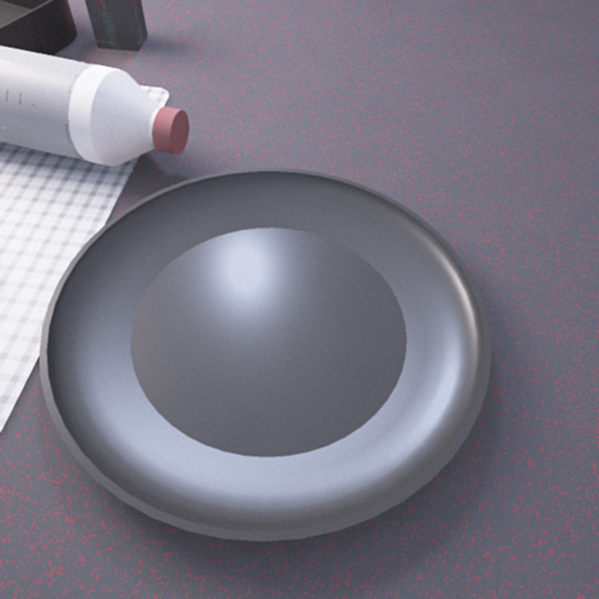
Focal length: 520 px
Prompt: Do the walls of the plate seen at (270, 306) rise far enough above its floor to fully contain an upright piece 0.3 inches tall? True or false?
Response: true

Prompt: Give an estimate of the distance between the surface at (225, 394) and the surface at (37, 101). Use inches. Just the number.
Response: 9.1

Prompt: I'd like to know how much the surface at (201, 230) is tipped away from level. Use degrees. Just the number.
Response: 14

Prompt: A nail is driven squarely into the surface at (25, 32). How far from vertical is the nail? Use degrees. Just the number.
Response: 90

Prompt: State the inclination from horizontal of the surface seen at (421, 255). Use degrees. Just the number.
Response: 23

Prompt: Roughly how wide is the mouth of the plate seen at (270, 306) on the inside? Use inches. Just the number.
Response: 9.2

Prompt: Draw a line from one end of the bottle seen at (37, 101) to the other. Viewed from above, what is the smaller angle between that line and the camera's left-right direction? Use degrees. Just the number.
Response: 16

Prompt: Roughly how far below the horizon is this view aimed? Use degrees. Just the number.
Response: 52

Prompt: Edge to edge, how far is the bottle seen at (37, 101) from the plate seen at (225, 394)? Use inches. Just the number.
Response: 0.9

